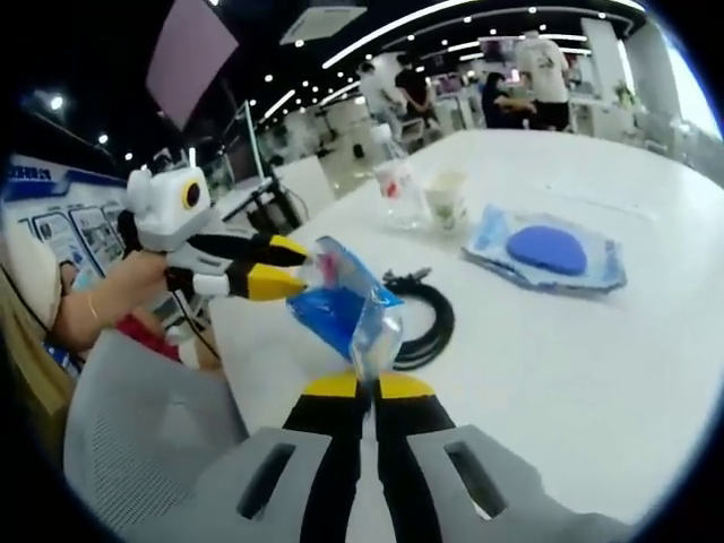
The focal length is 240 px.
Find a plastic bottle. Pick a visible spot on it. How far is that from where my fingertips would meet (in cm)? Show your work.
Where the fingertips would meet: at (386, 365), depth: about 12.8 cm
Plastic bottle: at (401, 192), depth: about 35.7 cm
Ahead = object depth - fingertip depth = 35.7 - 12.8 = 22.9 cm
Right of the fingertips: about 4.1 cm
Down from the fingertips: about -17.0 cm
Distance = sqrt(ahead^2 + right^2 + down^2) = sqrt(22.9^2 + 4.1^2 + (-17.0)^2) = 28.8 cm
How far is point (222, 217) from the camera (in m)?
0.53
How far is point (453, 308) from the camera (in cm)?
24.4
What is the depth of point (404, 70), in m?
2.33
